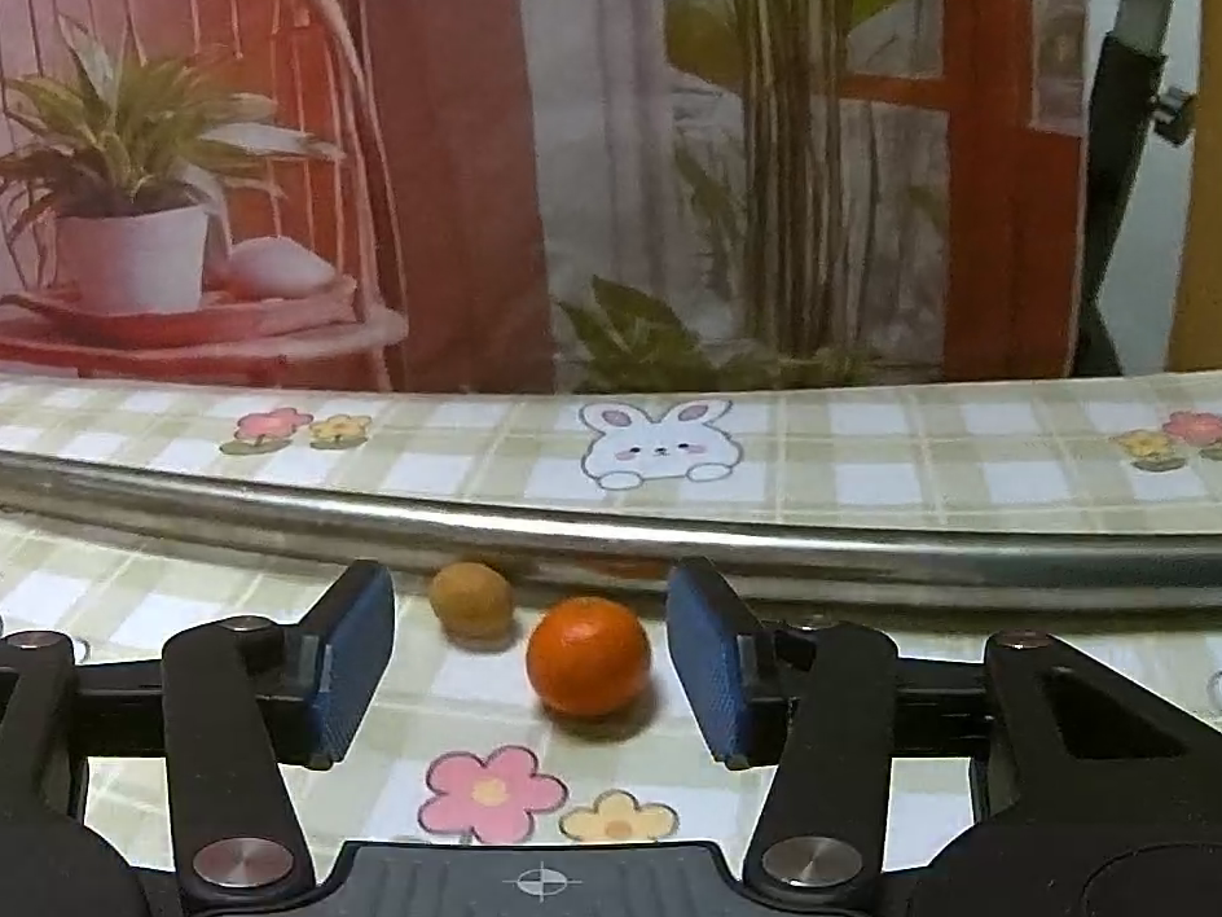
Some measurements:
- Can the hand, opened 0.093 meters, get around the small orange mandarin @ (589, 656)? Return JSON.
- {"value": true}
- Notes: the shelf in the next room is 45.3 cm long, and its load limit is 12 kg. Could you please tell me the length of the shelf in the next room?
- 45.3 cm
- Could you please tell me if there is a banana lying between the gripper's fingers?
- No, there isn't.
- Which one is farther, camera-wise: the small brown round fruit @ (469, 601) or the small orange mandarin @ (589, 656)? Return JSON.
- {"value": "small brown round fruit"}
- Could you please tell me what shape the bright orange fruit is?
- The bright orange fruit is round, almost like a ball.
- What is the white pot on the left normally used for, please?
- Holding a growing plant.
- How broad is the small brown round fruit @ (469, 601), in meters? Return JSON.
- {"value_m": 0.032}
